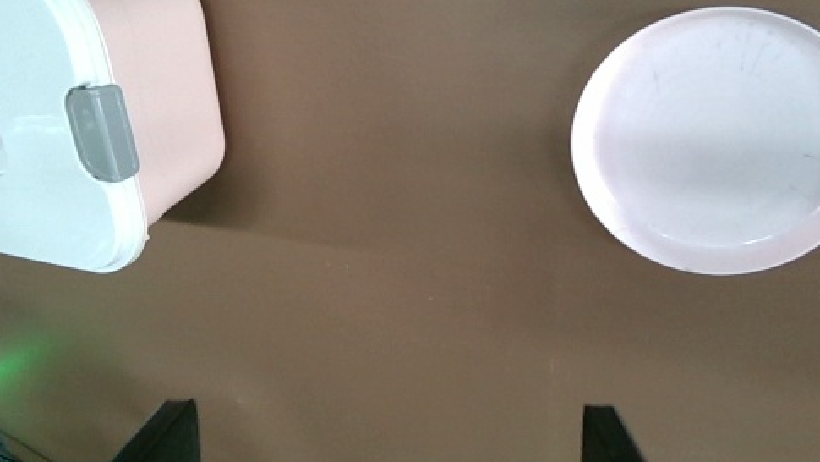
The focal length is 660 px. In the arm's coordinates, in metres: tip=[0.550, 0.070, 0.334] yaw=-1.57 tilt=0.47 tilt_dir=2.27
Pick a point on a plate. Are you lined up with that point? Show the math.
Plate: at (727, 124)
Spot straight below the gripper: (594, 89)
Error right in the picture ≈ 0.087 m
Error up in the picture ≈ -0.019 m
Picture right, in the arm's axes = (cos(yaw), sin(yaw)) = (cos(-1.57), sin(-1.57)) = (0.001, -1.000)
Picture up, in the arm's axes = (-sin(yaw), cos(yaw)) = (1.000, 0.001)
Move = error right × picture right + error up × picture up = 0.087 × (0.001, -1.000) + (-0.019) × (1.000, 0.001) = (-0.019, -0.087) m
New position = tip + move = (0.550, 0.070) + (-0.019, -0.087) = (0.531, -0.017) m
Length of the move = √((-0.019)² + (-0.087)²) = 0.089 m
Lined up (within 0.02 m)? 0.089 ≥ 0.02, so no
